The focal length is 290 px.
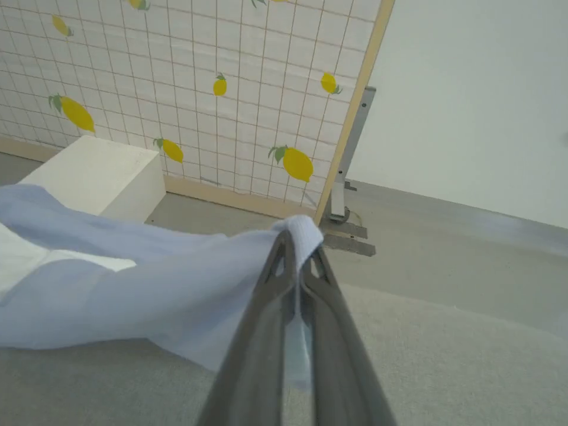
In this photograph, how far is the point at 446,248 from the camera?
928mm

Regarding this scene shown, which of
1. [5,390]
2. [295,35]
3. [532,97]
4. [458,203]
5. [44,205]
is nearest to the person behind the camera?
[5,390]

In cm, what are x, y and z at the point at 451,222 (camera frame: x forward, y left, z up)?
(102.1, -59.0, -3.5)

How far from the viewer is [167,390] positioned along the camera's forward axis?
0.687 ft

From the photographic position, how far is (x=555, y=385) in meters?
0.27

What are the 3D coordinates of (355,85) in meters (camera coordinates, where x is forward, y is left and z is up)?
(0.607, -0.151, 0.266)

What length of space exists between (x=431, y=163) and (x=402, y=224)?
0.22 metres

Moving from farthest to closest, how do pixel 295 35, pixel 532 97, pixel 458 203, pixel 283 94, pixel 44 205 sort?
1. pixel 458 203
2. pixel 532 97
3. pixel 283 94
4. pixel 295 35
5. pixel 44 205

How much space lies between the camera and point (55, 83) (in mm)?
716

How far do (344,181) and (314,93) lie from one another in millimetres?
437

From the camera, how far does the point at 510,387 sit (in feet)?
0.85

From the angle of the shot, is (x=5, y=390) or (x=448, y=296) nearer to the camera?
(x=5, y=390)

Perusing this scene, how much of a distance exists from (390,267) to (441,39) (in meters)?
0.60

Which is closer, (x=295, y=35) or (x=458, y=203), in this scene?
(x=295, y=35)

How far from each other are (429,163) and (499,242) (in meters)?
0.40

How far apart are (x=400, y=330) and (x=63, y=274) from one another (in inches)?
11.89

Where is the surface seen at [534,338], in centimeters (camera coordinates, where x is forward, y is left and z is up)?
(32.2, -28.7, -14.3)

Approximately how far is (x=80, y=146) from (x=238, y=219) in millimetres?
469

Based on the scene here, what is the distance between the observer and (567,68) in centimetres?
67.6

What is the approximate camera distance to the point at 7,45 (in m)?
0.67

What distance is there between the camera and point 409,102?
31.28 inches

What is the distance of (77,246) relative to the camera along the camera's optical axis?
0.28 metres

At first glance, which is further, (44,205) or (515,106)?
(515,106)
